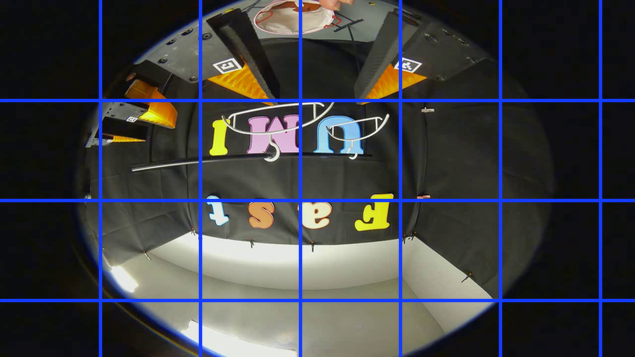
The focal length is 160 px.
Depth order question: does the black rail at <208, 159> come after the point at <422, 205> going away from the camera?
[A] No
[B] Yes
[A]
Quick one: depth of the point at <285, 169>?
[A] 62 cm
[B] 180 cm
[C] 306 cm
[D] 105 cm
[D]
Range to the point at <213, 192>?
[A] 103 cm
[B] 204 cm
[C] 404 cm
[A]
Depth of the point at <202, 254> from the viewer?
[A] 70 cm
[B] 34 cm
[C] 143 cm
[C]
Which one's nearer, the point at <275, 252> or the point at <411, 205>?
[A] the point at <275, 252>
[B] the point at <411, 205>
[B]
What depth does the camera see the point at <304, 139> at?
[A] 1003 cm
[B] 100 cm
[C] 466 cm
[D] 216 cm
[B]
